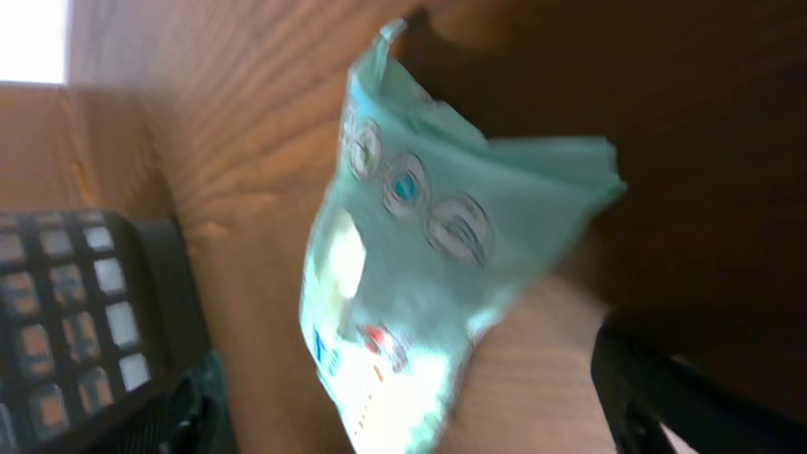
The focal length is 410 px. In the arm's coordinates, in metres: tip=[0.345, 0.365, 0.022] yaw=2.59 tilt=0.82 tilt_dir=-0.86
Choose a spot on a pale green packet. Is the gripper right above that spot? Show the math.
Pale green packet: at (458, 209)
Spot straight below the gripper: (406, 371)
Error right in the picture ≈ 0.014 m
Error up in the picture ≈ 0.040 m
Picture right, in the arm's axes = (cos(yaw), sin(yaw)) = (cos(2.59), sin(2.59)) = (-0.852, 0.524)
Picture up, in the arm's axes = (-sin(yaw), cos(yaw)) = (-0.524, -0.852)
Move = error right * picture right + error up * picture up = 0.014 * (-0.852, 0.524) + 0.040 * (-0.524, -0.852) = (-0.033, -0.027) m
Goal = tip + move = (0.345, 0.365) + (-0.033, -0.027) = (0.312, 0.338) m
Distance to move = sqrt((-0.033)^2 + (-0.027)^2) = 0.043 m
Lined up (within 0.02 m)? 0.043 >= 0.02, so no
